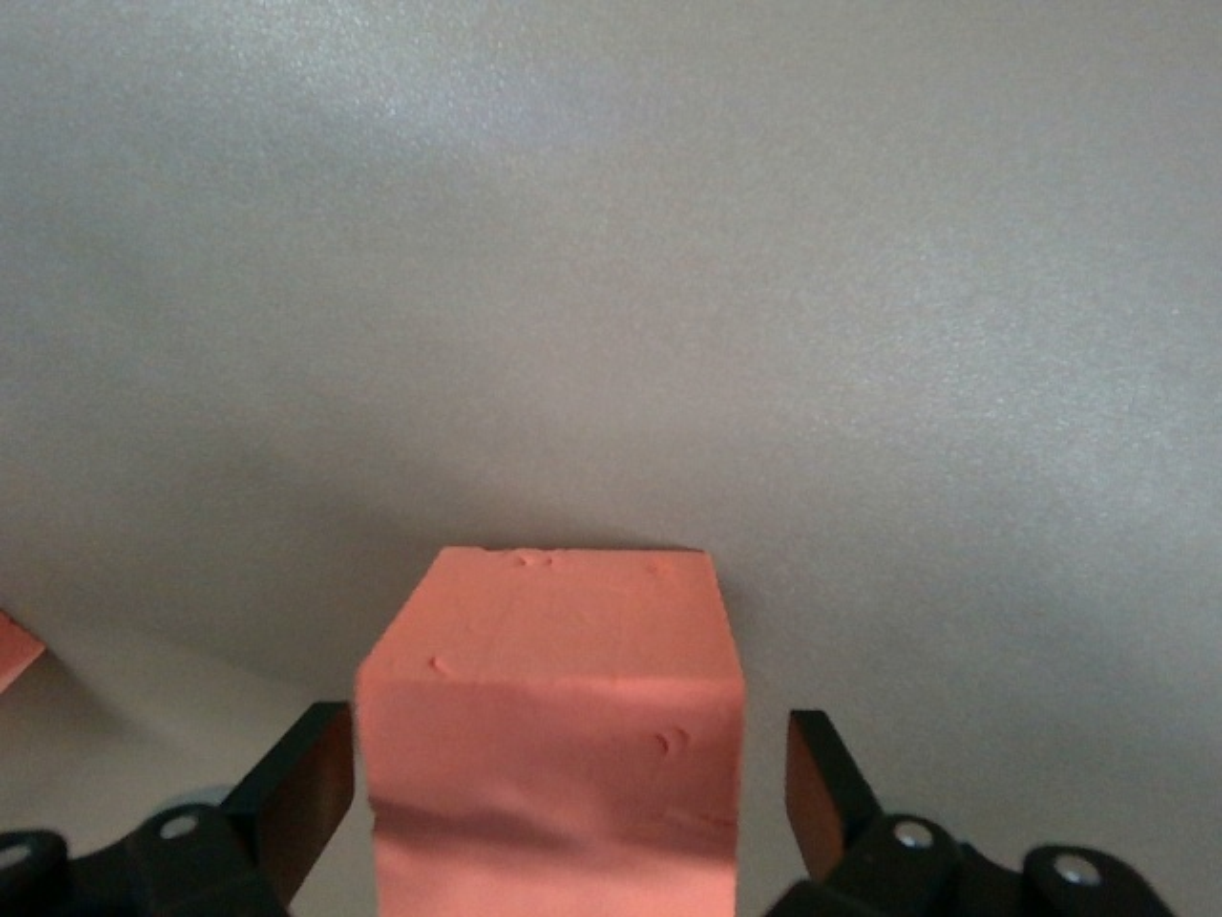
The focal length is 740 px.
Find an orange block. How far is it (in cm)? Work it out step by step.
Pixel: (548, 696)
Edges: (359, 732), (741, 732)
Span in the image = 741 - 359 = 382 px
Physical span: about 6.1 cm
Distance = focal length * physical span / span in the image = 740 * 6.1 / 382 = 11.8 cm
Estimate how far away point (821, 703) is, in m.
0.182
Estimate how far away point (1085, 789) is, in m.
0.188
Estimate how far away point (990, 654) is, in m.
0.179
